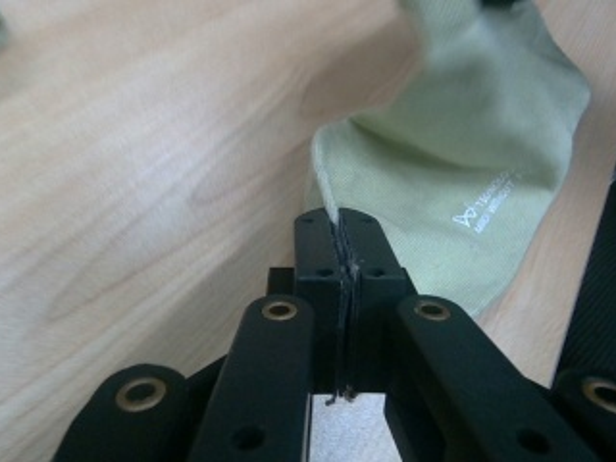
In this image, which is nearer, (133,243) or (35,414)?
(35,414)

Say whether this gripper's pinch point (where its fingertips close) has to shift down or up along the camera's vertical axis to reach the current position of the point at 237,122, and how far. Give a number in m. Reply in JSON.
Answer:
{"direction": "up", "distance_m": 0.047}

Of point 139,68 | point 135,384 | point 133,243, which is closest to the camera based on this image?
point 135,384

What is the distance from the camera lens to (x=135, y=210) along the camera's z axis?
12.1 cm

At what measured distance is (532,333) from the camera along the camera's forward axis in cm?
15.0

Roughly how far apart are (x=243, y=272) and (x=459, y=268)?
70 millimetres

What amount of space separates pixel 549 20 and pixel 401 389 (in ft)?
1.014

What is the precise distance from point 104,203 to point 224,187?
0.118 feet

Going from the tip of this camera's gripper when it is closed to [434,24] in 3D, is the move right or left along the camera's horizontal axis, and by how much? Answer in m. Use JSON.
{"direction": "right", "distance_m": 0.031}

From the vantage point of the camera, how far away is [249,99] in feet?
0.516

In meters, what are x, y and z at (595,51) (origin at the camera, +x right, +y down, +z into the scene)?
(0.194, -0.122, 0.288)

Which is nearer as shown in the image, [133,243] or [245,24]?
[133,243]

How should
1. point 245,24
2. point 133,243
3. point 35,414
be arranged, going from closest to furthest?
point 35,414, point 133,243, point 245,24

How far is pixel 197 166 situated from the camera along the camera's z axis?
0.443 feet

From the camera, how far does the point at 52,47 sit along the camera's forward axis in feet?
0.451

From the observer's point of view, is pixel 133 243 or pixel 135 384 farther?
pixel 133 243

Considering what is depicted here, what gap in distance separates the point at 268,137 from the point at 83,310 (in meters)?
0.084

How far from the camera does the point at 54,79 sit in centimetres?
13.2

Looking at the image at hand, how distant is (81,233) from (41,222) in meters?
0.011

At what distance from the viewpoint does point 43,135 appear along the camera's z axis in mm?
121

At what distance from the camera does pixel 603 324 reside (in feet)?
0.597

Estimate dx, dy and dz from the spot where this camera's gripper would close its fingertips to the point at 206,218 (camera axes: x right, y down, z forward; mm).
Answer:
(-36, -11, 13)

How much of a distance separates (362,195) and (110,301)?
0.271 ft

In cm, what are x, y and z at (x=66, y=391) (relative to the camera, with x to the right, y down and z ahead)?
(-5.6, 3.7, 9.4)

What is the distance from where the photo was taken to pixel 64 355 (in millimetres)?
97

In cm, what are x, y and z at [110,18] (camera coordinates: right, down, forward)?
(-7.4, -8.0, 15.3)

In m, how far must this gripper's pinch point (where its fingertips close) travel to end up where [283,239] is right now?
0.024
